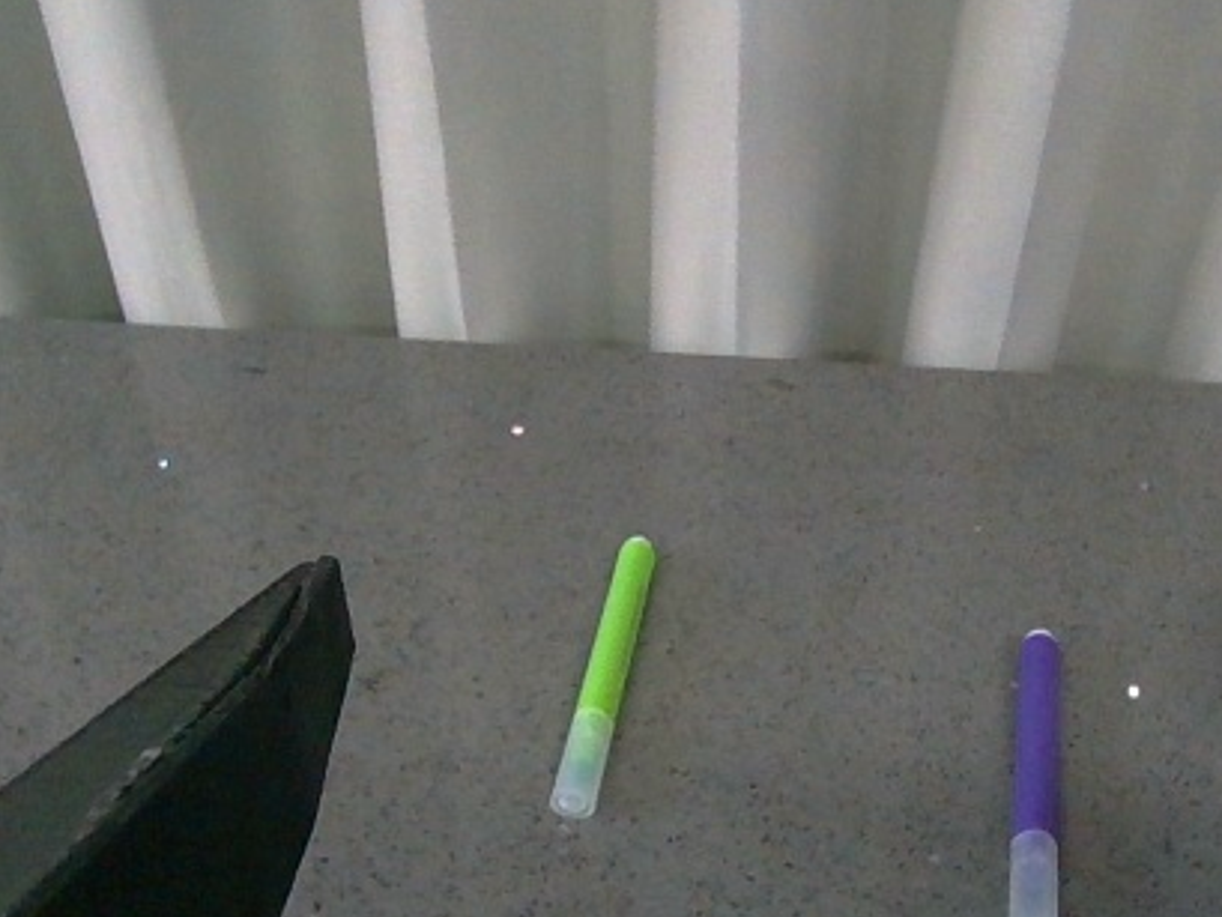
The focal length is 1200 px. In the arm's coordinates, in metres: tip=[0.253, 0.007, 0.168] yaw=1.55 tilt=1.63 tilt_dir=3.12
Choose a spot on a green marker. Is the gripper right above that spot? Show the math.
Green marker: pixel (587, 745)
Where the gripper would land: below the picture
Gap right in the picture ≈ -0.046 m
Gap up in the picture ≈ 0.240 m
Picture right, in the arm's axes = (cos(yaw), sin(yaw)) = (cos(1.55), sin(1.55)) = (0.021, 1.000)
Picture up, in the arm's axes = (-sin(yaw), cos(yaw)) = (-1.000, 0.021)
Move = gap right * picture right + gap up * picture up = -0.046 * (0.021, 1.000) + 0.240 * (-1.000, 0.021) = (-0.241, -0.041) m
New position = tip + move = (0.253, 0.007) + (-0.241, -0.041) = (0.012, -0.034) m
Length of the move = sqrt((-0.241)^2 + (-0.041)^2) = 0.244 m
Lined up (within 0.02 m)? 0.244 >= 0.02, so no
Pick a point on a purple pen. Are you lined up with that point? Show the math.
Purple pen: pixel (1041, 664)
Where the gripper would land: below the picture
Gap right in the picture ≈ 0.129 m
Gap up in the picture ≈ 0.285 m
Picture right, in the arm's axes = (cos(yaw), sin(yaw)) = (cos(1.55), sin(1.55)) = (0.021, 1.000)
Picture up, in the arm's axes = (-sin(yaw), cos(yaw)) = (-1.000, 0.021)
Move = gap right * picture right + gap up * picture up = 0.129 * (0.021, 1.000) + 0.285 * (-1.000, 0.021) = (-0.282, 0.135) m
New position = tip + move = (0.253, 0.007) + (-0.282, 0.135) = (-0.029, 0.142) m
Length of the move = sqrt((-0.282)^2 + 0.135^2) = 0.313 m
Lined up (within 0.02 m)? 0.313 >= 0.02, so no
